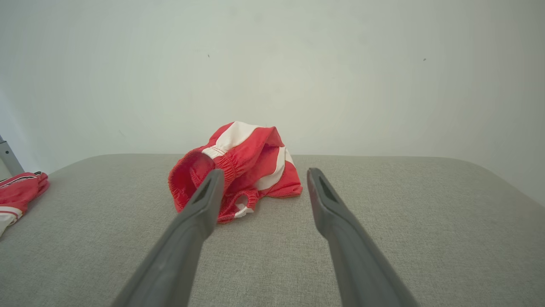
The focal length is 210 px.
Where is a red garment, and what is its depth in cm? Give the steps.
Position in the image: (245, 150)
Edges: (214, 133), (245, 213)
Span in the image = √((245 - 214)² + (213 - 133)²) = 86 px
Physical span ≈ 11.6 cm
Distance = focal length · physical span / span in the image = 210 · 11.6 / 86 = 28.3 cm
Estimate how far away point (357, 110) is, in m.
0.603
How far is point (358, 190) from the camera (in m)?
0.348
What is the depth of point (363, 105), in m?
0.595
